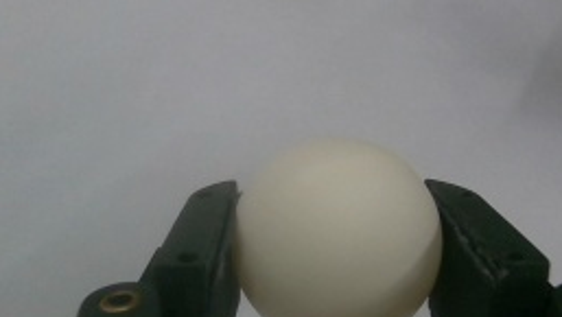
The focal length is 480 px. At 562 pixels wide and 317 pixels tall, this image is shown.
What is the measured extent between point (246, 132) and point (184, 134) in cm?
2.7

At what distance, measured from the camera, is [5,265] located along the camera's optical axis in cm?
15.1

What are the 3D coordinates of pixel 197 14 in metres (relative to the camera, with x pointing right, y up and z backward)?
(-0.042, 0.073, -0.247)

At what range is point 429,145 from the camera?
0.759 ft

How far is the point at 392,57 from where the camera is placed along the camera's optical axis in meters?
0.264

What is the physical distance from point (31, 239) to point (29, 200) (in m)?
0.016

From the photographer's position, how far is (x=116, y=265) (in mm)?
160

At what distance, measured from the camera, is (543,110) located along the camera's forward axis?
0.270 metres

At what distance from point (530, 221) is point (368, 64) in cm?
11.2

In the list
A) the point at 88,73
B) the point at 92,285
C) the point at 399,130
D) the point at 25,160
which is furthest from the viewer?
the point at 399,130

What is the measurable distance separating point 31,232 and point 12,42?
94 mm

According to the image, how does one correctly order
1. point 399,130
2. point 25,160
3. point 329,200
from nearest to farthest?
1. point 329,200
2. point 25,160
3. point 399,130

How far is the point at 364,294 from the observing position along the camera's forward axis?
0.215 feet

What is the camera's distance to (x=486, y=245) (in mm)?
63

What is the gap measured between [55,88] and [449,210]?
0.176 metres

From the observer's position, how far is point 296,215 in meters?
0.069

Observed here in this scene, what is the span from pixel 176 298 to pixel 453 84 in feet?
0.755

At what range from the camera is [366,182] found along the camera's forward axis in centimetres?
7.0

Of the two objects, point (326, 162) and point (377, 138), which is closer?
point (326, 162)

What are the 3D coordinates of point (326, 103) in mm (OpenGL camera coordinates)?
(22, 26, -231)

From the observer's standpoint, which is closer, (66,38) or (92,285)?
(92,285)

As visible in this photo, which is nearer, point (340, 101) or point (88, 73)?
point (88, 73)

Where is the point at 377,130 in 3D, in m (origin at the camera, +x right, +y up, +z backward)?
(0.046, 0.013, -0.229)
